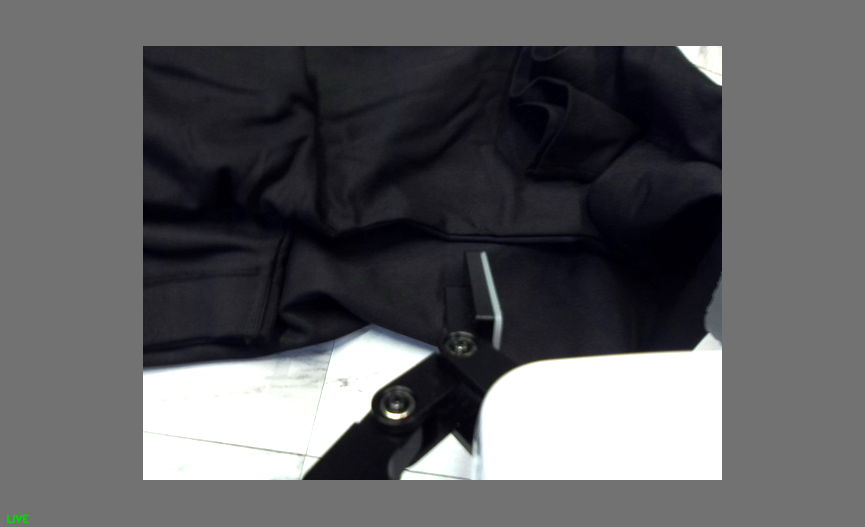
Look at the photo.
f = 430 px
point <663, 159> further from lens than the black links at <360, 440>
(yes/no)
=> yes
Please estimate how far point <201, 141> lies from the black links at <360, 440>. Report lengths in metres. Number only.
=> 0.162
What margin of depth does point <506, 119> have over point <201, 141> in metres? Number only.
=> 0.074
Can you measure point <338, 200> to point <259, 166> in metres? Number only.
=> 0.039
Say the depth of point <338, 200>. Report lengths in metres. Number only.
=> 0.211
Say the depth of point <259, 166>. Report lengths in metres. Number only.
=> 0.191
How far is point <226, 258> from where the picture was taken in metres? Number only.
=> 0.203
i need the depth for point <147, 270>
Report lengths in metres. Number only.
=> 0.197
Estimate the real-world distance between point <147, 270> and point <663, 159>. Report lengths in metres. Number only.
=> 0.273
